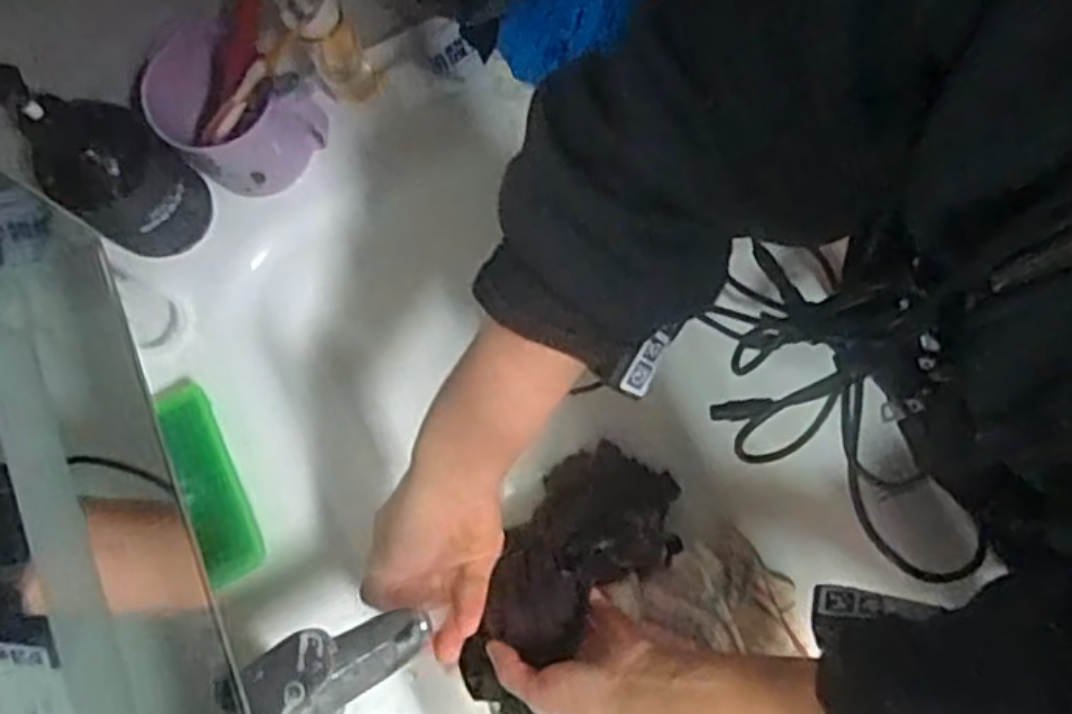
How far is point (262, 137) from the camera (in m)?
0.579
